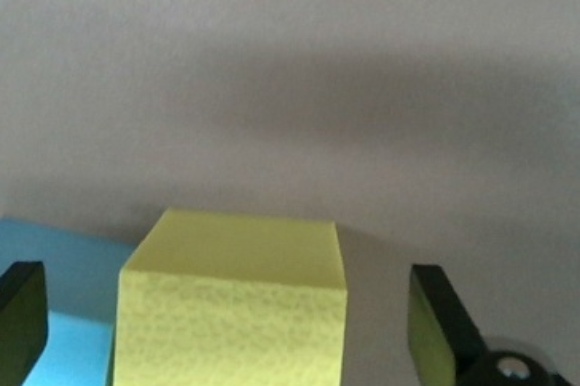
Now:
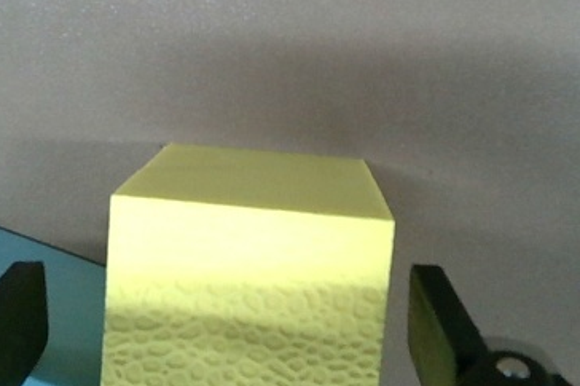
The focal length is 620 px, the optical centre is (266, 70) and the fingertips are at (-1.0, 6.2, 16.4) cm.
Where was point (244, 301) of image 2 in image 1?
[229, 356]
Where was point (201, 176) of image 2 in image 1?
[193, 245]
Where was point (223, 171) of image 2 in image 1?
[212, 239]
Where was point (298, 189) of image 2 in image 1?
[273, 257]
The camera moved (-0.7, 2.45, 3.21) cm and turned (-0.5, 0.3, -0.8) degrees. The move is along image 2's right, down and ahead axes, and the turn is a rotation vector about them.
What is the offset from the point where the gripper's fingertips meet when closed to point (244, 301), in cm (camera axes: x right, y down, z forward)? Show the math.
In image 1: (229, 356)
Lens distortion: small
With the camera's turn undone = (229, 356) rotated by (0.5, -0.3, 0.8) degrees = (222, 349)
Shift in y = 349 - 301 = 48 px
Pixels from centre = 349 - 70 = 279 px
Depth = (focal length × move down - pixels from centre × move ahead) / shift = (620 × 2.45 - 279 × 3.21) / 48 = (1519 - 895.59) / 48 = 623.41 / 48 = 13.0 cm
Right of the camera = (x - centre x) × depth / focal length = (244 - 266) × 13.0 / 620 = -0.5 cm
Down from the camera = (y - centre y) × depth / focal length = (301 - 70) × 13.0 / 620 = 4.8 cm
Offset = (right, down, depth) - fingertips = (-0.5, 4.8, 13.0) - (-1.0, 6.2, 16.4) = (0.5, -1.4, -3.4) cm
Between the fingers? maybe
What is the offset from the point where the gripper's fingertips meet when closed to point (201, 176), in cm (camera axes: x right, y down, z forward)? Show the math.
In image 1: (193, 245)
Lens distortion: small
With the camera's turn undone = (193, 245) rotated by (0.5, -0.3, 0.8) degrees = (187, 238)
Shift in y = 238 - 176 = 62 px
Pixels from centre = 238 - 70 = 168 px
Depth = (focal length × move down - pixels from centre × move ahead) / shift = (620 × 2.45 - 168 × 3.21) / 62 = (1519 - 539.28) / 62 = 979.72 / 62 = 15.8 cm
Right of the camera = (x - centre x) × depth / focal length = (201 - 266) × 15.8 / 620 = -1.7 cm
Down from the camera = (y - centre y) × depth / focal length = (176 - 70) × 15.8 / 620 = 2.7 cm
Offset = (right, down, depth) - fingertips = (-1.7, 2.7, 15.8) - (-1.0, 6.2, 16.4) = (-0.7, -3.5, -0.6) cm
Between the fingers? no
